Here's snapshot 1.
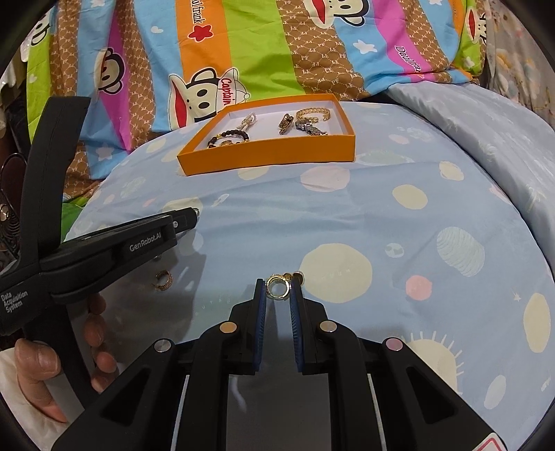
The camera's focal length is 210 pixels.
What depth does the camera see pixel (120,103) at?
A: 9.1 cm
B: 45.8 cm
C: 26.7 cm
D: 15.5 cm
B
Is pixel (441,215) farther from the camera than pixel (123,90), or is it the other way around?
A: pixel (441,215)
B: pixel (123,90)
B
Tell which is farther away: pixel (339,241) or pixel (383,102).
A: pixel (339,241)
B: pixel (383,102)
B
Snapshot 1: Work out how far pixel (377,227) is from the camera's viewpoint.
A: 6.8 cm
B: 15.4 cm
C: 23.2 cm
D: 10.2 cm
B
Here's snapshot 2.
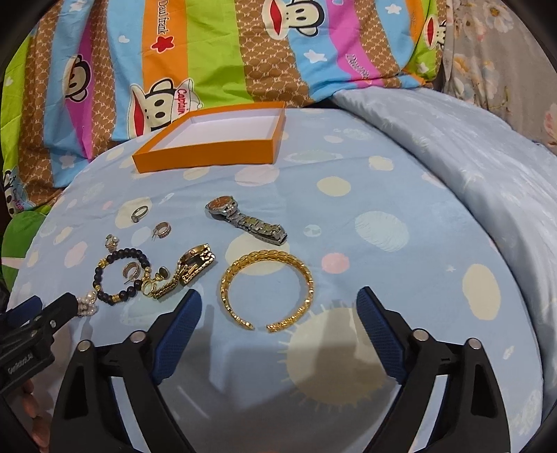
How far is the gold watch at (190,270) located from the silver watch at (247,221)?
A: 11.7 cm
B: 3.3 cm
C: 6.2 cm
C
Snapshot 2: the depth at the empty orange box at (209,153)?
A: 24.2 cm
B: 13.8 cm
A
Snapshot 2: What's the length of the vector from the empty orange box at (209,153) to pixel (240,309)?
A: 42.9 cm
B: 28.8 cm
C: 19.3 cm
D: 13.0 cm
C
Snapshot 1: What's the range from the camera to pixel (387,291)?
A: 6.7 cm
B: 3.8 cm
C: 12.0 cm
C
